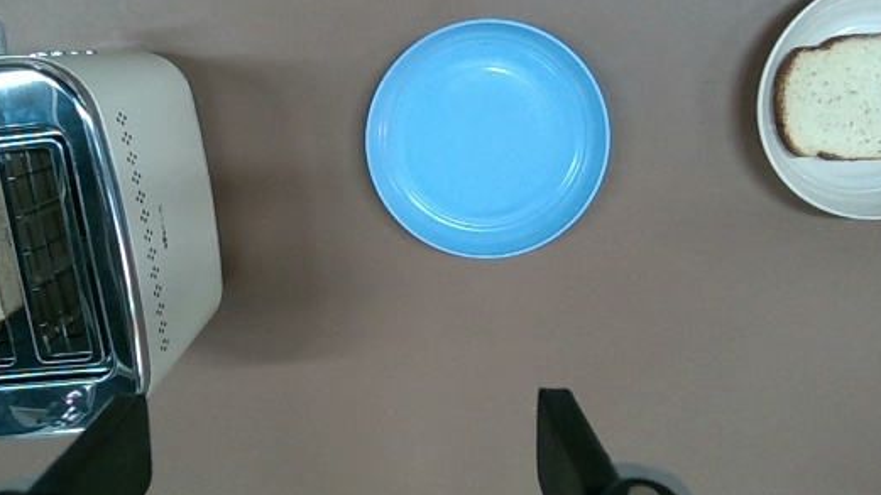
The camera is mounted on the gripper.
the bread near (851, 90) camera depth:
519 millimeters
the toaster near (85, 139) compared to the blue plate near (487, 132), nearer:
the toaster
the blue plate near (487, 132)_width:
199 millimeters
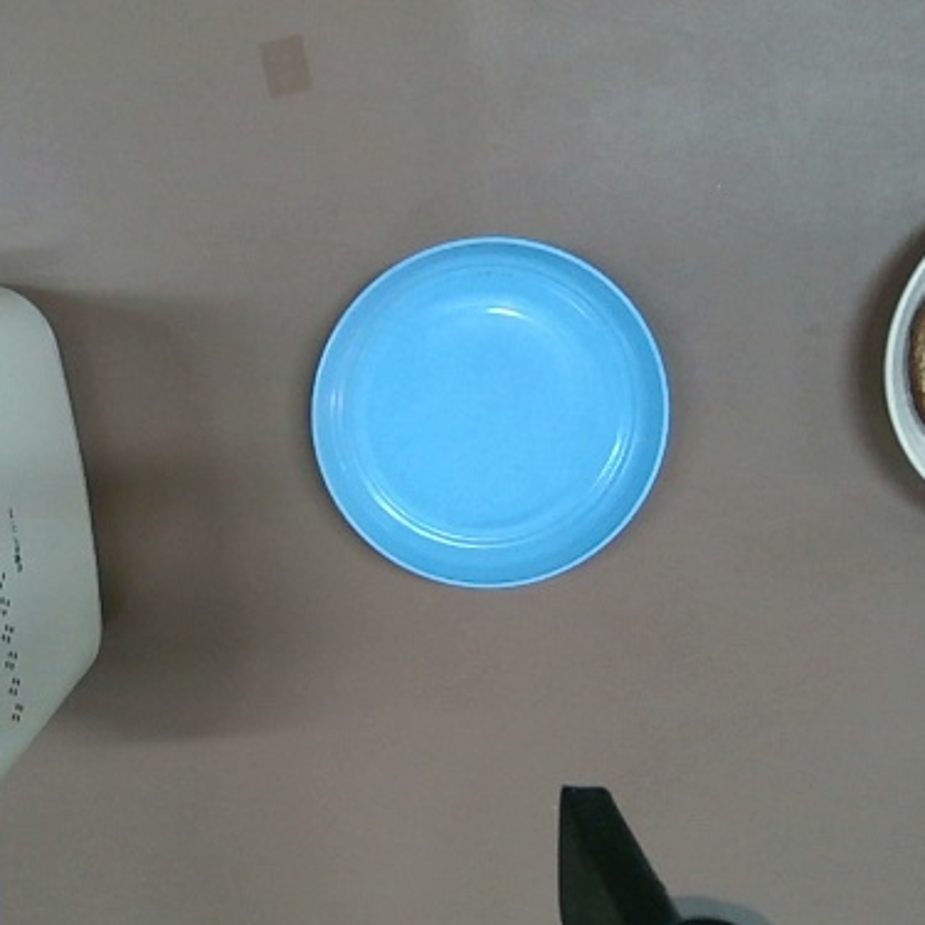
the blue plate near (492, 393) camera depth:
549 millimeters
